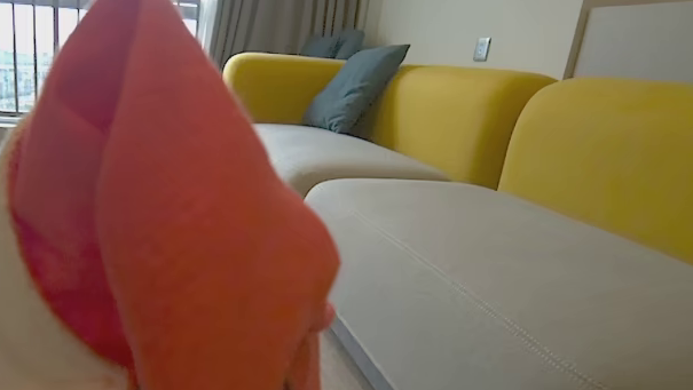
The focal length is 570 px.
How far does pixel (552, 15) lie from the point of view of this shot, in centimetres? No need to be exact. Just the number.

216

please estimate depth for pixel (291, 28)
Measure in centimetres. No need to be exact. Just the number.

360

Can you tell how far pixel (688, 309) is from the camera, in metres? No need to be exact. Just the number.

0.87

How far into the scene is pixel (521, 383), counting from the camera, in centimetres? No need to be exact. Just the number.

73

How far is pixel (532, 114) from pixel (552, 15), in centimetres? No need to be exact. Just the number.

65

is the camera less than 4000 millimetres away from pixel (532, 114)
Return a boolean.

True

